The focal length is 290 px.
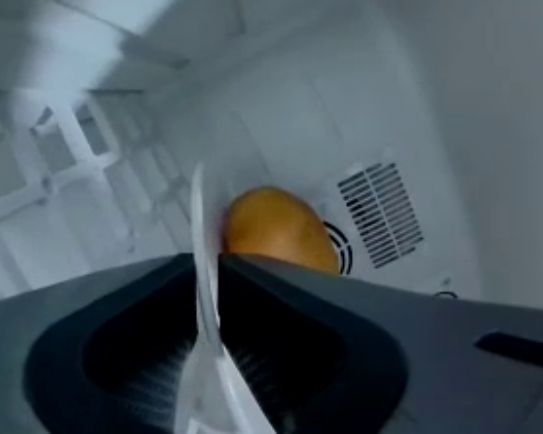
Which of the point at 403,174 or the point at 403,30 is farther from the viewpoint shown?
the point at 403,174

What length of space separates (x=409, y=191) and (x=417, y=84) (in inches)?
3.13

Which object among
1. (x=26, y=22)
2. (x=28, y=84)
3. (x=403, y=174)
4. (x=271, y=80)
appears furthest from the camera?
(x=403, y=174)

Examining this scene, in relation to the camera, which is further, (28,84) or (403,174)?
(403,174)

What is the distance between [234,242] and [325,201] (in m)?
0.097

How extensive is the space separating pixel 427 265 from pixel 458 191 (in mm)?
67

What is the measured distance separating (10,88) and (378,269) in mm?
267

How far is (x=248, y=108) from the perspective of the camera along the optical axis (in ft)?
0.640

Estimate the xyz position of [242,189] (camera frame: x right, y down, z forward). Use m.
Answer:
(-0.021, -0.019, 0.220)

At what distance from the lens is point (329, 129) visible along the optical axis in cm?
20.5

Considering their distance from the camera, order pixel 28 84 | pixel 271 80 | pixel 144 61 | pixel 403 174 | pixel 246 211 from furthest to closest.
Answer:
pixel 403 174 > pixel 271 80 > pixel 246 211 > pixel 144 61 > pixel 28 84

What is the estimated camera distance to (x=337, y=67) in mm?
187

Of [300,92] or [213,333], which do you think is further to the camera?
[300,92]

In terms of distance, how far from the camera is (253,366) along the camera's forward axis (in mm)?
104

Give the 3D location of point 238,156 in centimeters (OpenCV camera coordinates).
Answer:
(-2.3, -4.2, 20.9)

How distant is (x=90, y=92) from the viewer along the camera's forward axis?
0.110m

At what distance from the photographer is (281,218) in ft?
0.506

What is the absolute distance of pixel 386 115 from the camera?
203 millimetres

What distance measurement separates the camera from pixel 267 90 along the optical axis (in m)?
0.191

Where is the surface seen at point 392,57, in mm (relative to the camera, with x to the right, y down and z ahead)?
(90, -104, 185)

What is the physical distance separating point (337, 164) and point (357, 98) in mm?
49

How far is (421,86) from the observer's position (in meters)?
0.191

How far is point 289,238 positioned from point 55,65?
13.0 cm
